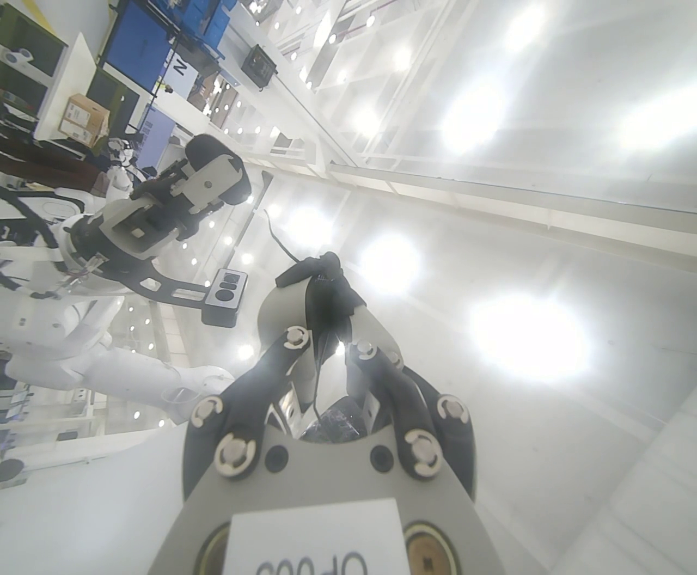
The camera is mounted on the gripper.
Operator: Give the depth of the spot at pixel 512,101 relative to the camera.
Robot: 260.0 cm
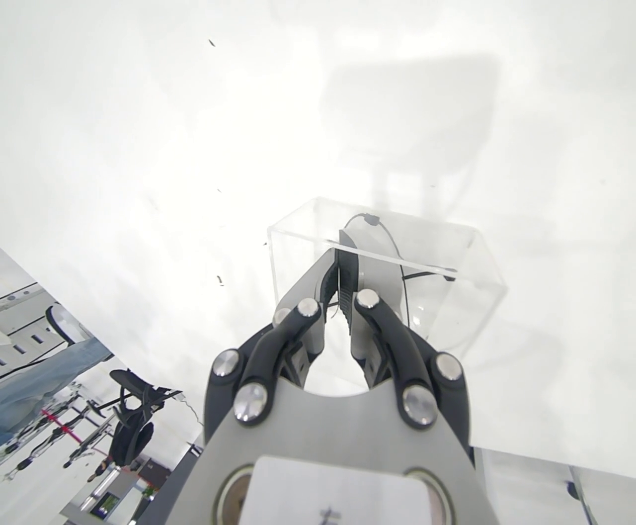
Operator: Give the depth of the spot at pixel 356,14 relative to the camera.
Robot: 8.4 cm
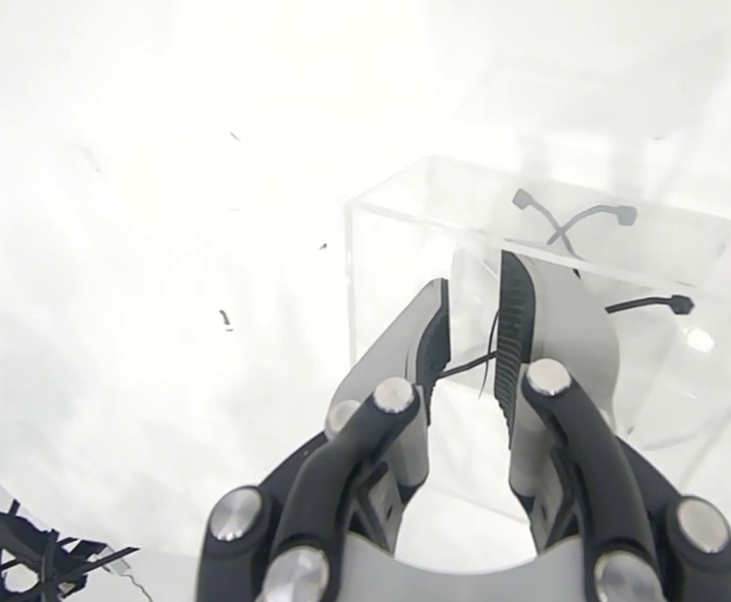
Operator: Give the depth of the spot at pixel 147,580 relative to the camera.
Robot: 347.8 cm
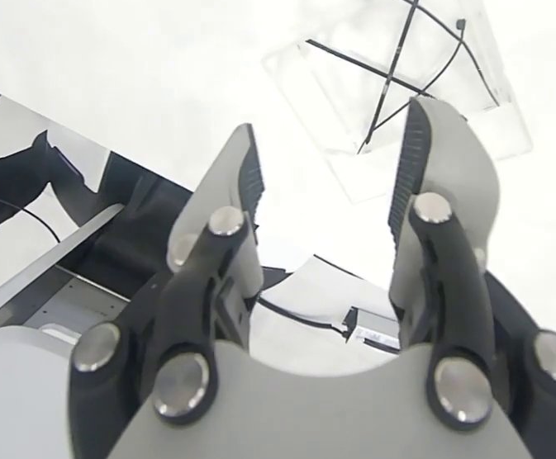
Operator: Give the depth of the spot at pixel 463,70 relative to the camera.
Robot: 16.6 cm
